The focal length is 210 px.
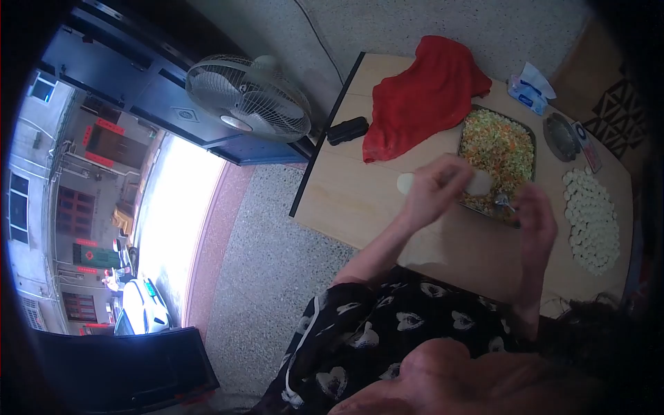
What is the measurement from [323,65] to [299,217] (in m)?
0.612

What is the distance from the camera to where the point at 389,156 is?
1.526ft

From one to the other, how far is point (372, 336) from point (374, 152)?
382 millimetres

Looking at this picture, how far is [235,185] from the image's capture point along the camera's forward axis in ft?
5.228

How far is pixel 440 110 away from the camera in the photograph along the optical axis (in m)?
0.406

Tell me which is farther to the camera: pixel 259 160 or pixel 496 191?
pixel 259 160

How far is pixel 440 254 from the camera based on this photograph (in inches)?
15.77

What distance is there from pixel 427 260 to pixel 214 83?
0.680 m

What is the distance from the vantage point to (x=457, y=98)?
1.239ft

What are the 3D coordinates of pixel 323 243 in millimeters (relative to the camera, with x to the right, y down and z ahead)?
(-50, 222, 1270)

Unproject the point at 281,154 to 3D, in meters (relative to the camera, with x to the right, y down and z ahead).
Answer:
(-0.328, -0.336, 1.325)

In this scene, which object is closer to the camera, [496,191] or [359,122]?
[496,191]

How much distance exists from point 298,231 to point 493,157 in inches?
46.20

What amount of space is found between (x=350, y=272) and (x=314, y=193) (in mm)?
223

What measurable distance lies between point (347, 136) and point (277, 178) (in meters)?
1.053

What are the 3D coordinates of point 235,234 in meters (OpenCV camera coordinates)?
(-0.749, 0.218, 1.526)

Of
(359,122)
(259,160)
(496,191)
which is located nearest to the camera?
(496,191)

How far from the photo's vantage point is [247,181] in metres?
1.543

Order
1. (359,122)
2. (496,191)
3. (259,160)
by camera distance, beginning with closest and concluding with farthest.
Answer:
1. (496,191)
2. (359,122)
3. (259,160)

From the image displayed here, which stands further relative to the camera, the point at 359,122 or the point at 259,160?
the point at 259,160

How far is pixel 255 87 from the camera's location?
1.665ft

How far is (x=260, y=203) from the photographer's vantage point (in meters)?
1.478

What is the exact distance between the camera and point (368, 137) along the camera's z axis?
483 millimetres
